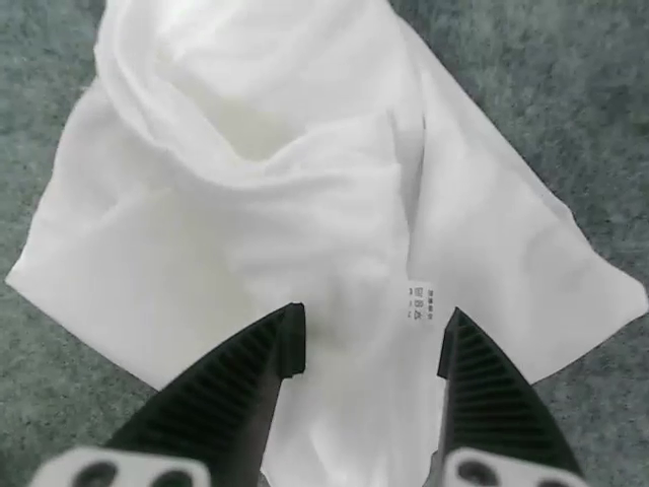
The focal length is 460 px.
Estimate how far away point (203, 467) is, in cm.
6.9
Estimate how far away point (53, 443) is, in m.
0.177
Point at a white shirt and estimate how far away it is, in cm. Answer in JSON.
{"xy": [255, 203], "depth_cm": 12.8}
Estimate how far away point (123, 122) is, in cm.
12.8
